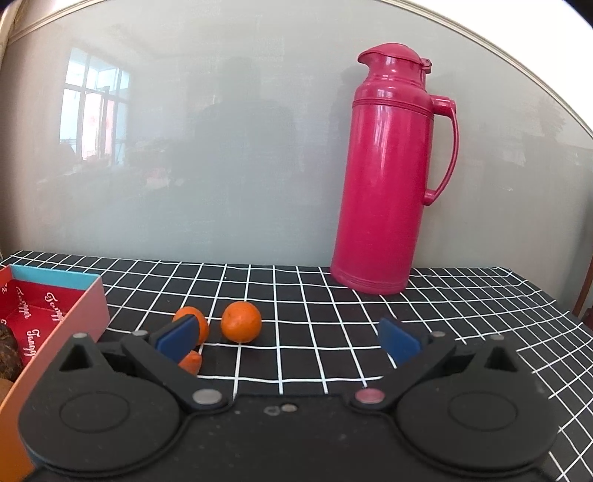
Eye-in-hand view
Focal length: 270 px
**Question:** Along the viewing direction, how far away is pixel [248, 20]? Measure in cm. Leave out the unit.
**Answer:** 34.7

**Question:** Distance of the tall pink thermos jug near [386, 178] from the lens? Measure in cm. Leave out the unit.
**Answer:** 35.6

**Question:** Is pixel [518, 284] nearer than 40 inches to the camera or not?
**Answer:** yes

